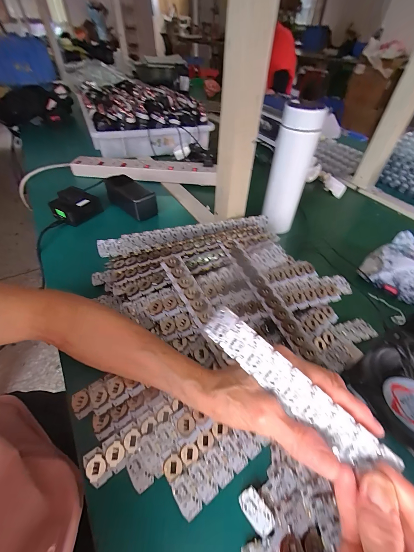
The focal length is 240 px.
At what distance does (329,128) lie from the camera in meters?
0.861

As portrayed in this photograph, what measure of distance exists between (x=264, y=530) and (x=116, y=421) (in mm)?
161

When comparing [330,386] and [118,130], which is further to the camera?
[118,130]

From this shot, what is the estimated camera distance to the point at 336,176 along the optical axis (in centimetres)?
70.6

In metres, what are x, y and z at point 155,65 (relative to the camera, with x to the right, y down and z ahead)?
(-0.300, -1.233, 1.423)

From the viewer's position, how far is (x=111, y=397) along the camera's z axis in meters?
0.263

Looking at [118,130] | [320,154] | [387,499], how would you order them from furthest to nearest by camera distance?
[320,154]
[118,130]
[387,499]

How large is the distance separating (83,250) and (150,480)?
0.429 metres

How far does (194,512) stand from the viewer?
0.213 meters

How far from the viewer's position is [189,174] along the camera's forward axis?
2.040 ft

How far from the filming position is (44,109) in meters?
0.939

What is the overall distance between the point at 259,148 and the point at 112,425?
92.5 centimetres

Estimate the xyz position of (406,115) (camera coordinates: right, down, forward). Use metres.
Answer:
(0.449, -0.361, 0.546)

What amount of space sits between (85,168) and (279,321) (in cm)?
62.8

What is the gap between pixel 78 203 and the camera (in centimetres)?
49.8

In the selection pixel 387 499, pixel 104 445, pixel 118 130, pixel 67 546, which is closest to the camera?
pixel 387 499

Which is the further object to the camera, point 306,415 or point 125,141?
point 125,141

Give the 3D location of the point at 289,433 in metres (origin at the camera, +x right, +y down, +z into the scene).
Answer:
(0.059, 0.113, 0.174)

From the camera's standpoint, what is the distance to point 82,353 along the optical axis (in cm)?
27.4

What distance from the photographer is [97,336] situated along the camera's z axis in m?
0.262

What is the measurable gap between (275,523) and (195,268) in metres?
0.277

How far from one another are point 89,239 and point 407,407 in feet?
1.825

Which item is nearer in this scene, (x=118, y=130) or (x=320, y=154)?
(x=118, y=130)
